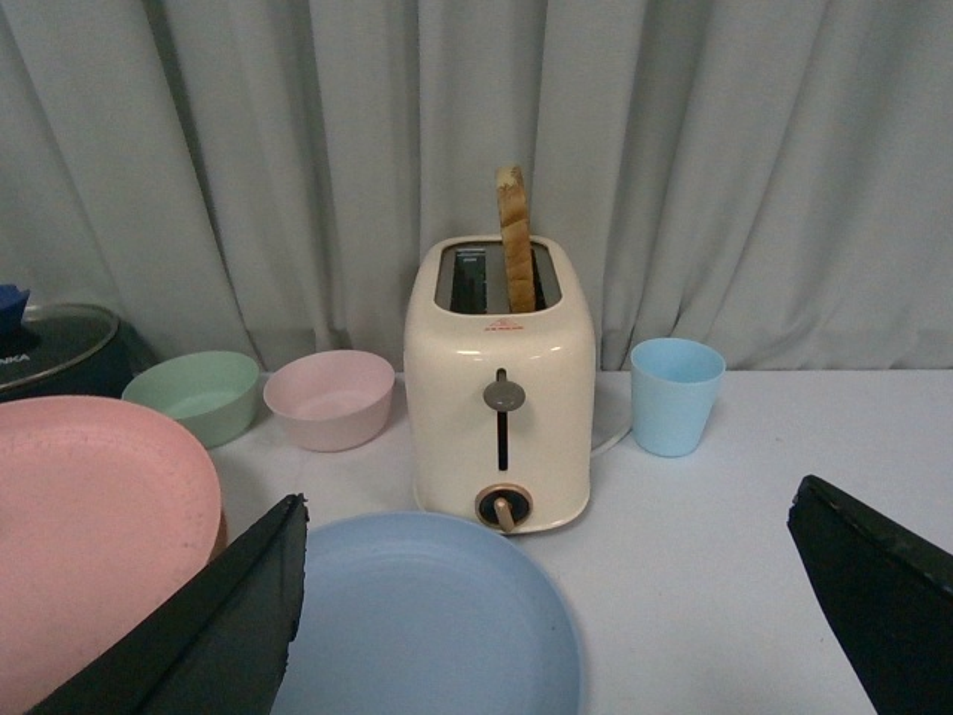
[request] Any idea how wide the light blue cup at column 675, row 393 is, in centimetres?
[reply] ~6.7 cm.
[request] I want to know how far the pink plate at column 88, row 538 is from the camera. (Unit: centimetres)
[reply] ~39.2 cm.
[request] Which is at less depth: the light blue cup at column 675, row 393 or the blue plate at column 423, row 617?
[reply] The blue plate.
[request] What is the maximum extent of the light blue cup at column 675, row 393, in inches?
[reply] ~4.0 in.
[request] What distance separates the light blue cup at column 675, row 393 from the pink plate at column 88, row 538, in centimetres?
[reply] ~43.3 cm.
